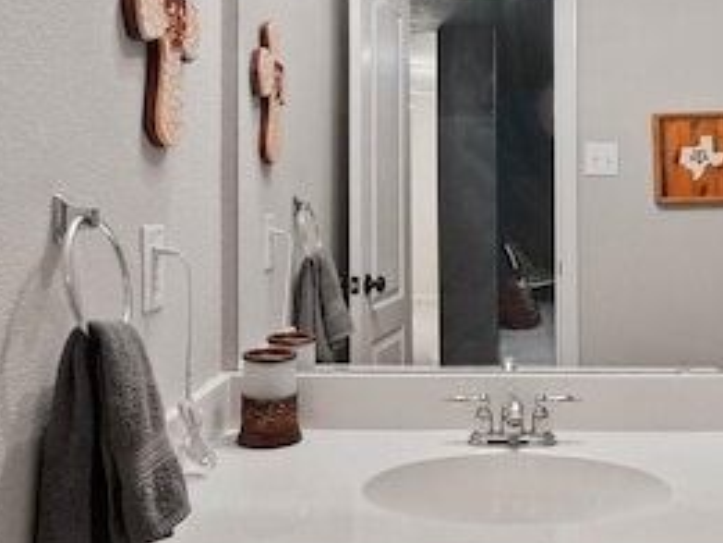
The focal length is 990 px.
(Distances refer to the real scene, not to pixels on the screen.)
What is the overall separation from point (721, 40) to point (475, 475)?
0.89 metres

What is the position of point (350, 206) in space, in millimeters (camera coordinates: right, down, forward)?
(-17, -123, 1858)

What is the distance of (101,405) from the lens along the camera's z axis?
1105mm

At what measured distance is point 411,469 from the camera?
5.32 ft

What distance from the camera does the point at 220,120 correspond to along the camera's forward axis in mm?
1811

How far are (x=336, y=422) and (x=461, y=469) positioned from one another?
0.30 m

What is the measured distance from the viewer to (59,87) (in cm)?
112

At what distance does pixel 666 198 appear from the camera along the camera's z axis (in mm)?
1783

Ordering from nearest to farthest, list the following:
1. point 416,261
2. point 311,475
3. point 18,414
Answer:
point 18,414, point 311,475, point 416,261

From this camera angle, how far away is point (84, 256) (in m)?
1.21

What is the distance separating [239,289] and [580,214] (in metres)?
0.64

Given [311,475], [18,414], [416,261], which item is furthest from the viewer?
[416,261]

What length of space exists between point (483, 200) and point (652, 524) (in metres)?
0.72

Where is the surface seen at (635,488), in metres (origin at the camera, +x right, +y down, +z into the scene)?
(0.43, 0.34, 1.54)

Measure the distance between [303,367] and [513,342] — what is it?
39 centimetres

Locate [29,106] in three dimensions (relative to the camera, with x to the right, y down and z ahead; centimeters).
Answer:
(-34, -17, 106)

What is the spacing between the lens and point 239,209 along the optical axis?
1.85 metres

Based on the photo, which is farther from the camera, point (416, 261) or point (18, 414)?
point (416, 261)

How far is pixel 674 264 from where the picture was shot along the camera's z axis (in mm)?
1787

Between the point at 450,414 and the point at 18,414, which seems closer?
the point at 18,414

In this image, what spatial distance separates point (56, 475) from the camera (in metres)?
1.09

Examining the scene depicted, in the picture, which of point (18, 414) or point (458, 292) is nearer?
point (18, 414)

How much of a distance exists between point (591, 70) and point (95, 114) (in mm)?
933
